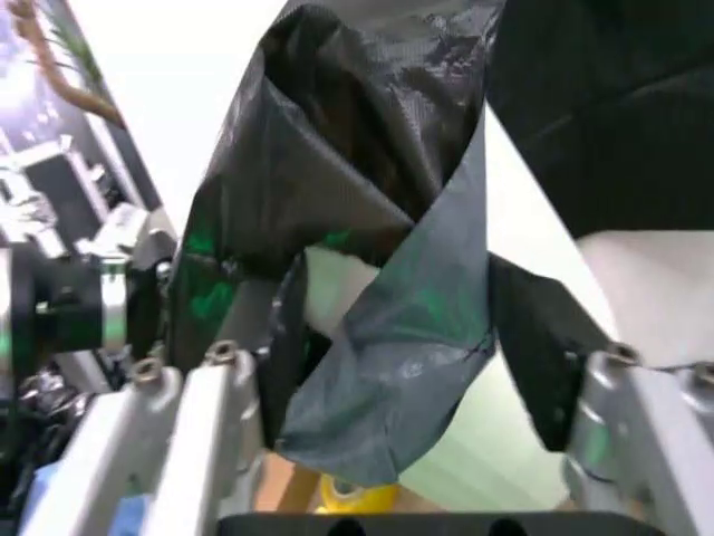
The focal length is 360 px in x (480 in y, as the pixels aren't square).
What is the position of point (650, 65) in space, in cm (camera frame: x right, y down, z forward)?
(26.7, -13.8, 31.9)

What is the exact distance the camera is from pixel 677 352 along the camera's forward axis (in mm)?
436

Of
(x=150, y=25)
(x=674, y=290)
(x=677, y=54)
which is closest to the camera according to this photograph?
(x=677, y=54)

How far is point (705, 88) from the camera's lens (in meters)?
0.304

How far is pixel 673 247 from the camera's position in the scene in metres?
0.401

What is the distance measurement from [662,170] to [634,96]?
0.200ft

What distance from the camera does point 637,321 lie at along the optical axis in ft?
1.461

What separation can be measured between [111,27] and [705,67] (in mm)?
873

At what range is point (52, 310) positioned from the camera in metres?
0.238

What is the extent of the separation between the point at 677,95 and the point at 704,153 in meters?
0.047

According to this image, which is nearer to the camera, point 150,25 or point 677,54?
point 677,54

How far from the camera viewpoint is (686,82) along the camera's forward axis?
1.015 feet

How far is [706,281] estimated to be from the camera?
398 mm

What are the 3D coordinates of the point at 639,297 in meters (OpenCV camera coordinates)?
(0.350, 0.024, 0.435)

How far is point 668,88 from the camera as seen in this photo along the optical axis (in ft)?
1.042

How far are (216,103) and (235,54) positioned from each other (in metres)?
0.083

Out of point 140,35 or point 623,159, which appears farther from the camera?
point 140,35

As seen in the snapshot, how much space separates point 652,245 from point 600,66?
177mm

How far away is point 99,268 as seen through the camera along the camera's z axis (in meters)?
0.260

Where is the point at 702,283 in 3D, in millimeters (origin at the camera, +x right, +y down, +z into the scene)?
(393, 10, 401)

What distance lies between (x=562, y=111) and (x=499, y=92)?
6.7cm

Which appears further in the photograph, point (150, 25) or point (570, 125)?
point (150, 25)

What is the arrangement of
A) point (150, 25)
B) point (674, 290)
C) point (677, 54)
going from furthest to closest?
point (150, 25) > point (674, 290) > point (677, 54)
